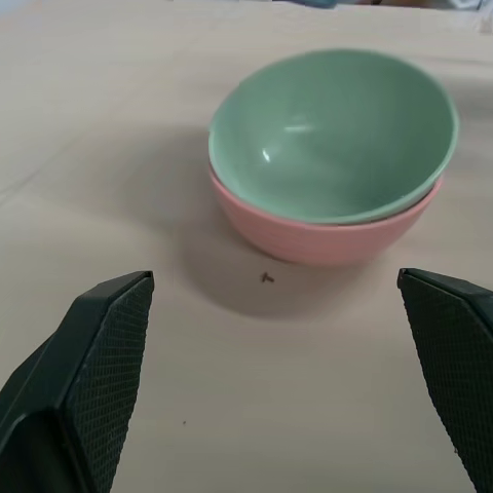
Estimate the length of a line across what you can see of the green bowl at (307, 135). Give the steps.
Real size ~ 13.5 cm
Edges: (210, 132), (456, 140)
Size in the image = sqrt((456 - 210)**2 + (140 - 132)**2) = 246 px
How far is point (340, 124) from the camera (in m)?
0.279
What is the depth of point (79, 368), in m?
0.061
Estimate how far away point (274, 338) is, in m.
0.212
